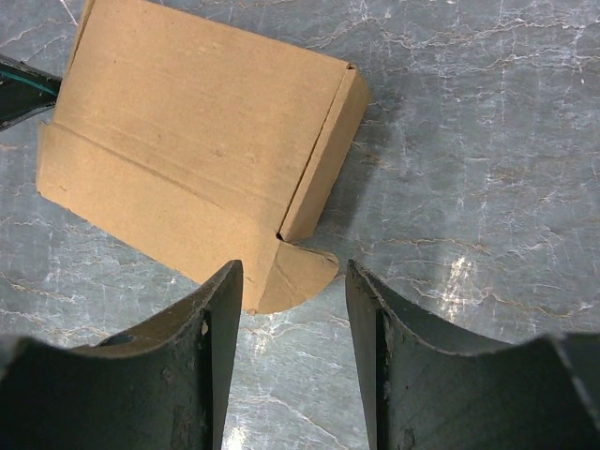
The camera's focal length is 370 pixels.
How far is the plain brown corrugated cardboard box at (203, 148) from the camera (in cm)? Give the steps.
Physical span ≈ 13.6 cm
Opposite edges: (168, 265), (240, 30)
Span in pixels = √((240 - 168)² + (265 - 30)²) = 246 px
Depth = focal length · physical span / span in pixels = 370 · 13.6 / 246 = 20.5 cm
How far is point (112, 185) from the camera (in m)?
0.221
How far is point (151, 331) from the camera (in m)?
0.082
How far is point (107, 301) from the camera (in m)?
0.290
